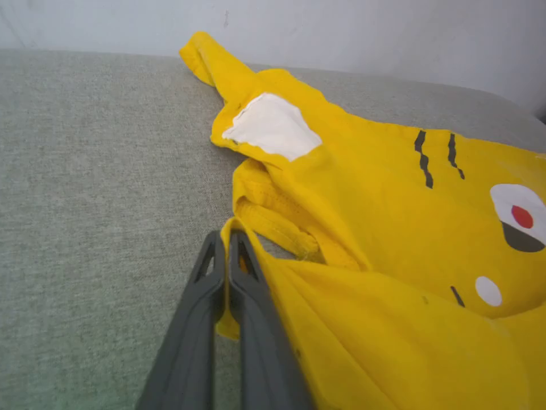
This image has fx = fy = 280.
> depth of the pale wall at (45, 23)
290 mm
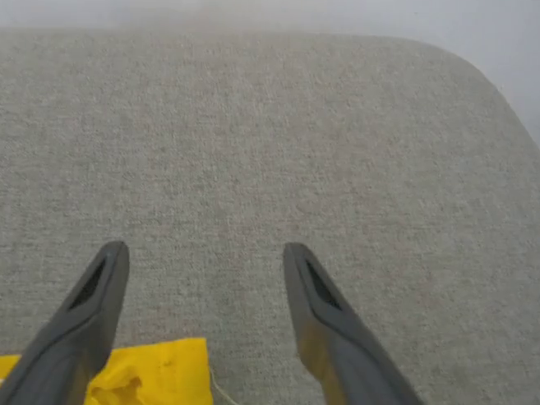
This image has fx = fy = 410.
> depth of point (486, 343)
202 mm
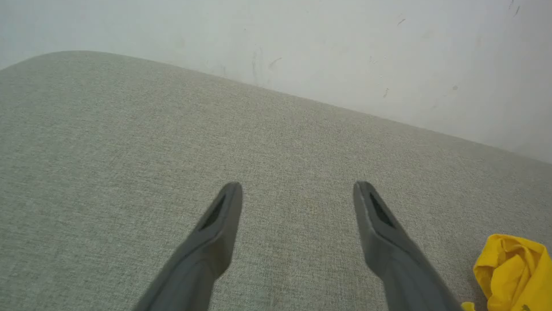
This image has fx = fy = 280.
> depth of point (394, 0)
452 mm
